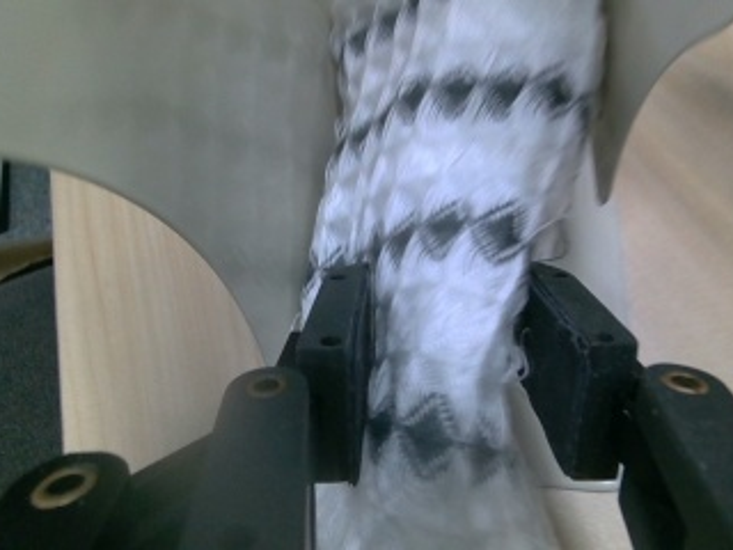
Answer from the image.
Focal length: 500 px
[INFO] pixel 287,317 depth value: 0.11 m.
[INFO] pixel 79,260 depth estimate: 0.18 m.
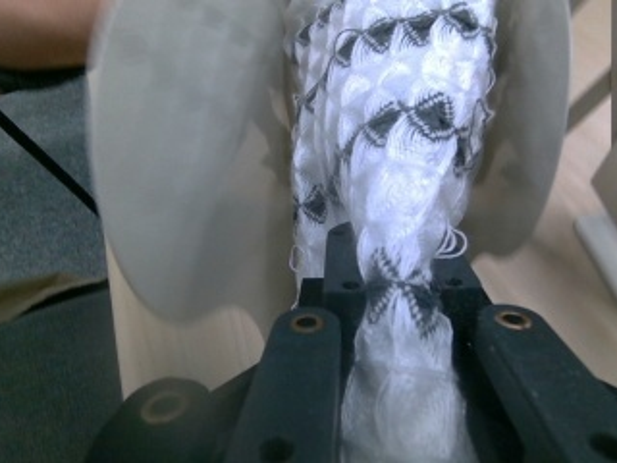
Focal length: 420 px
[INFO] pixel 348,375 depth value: 0.07 m.
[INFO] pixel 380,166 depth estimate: 0.09 m.
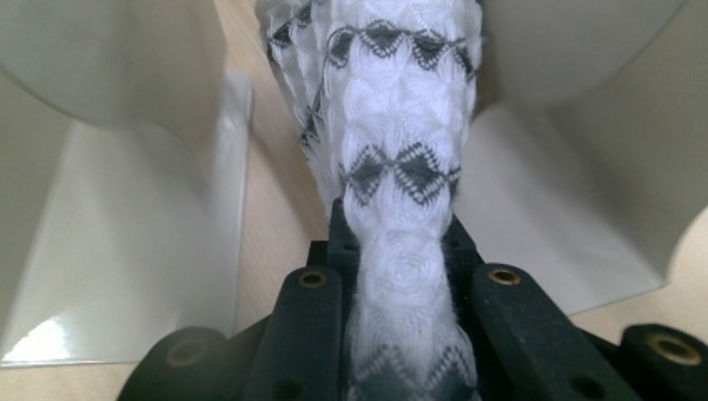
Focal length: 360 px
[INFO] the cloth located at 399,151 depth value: 0.08 m.
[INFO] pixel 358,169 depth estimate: 0.08 m.
